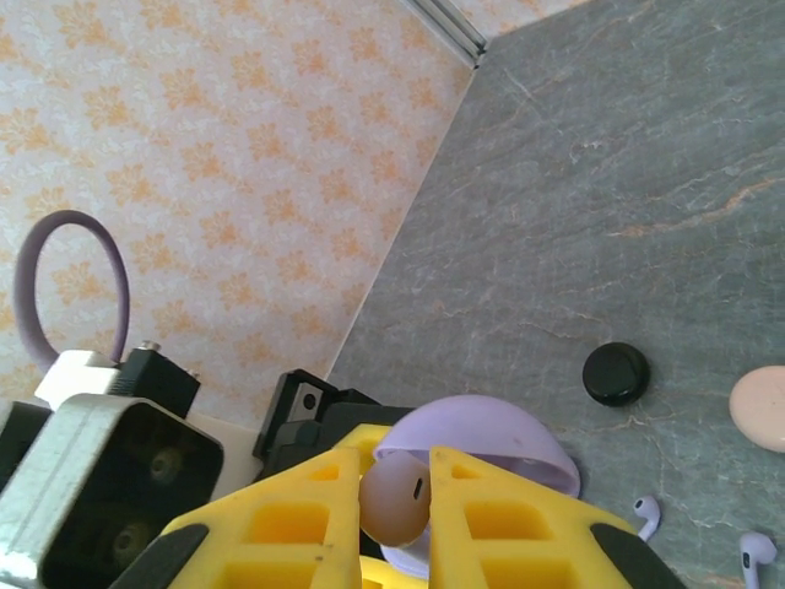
Q: If this photo were flipped top-to-bottom, on which side would the black round case at 613,373 appear, right or left?
A: Right
Q: To push the lavender earbud at 649,509 off the farther of the photo's left and right edges, which side of it do I poke, right or left?
A: Right
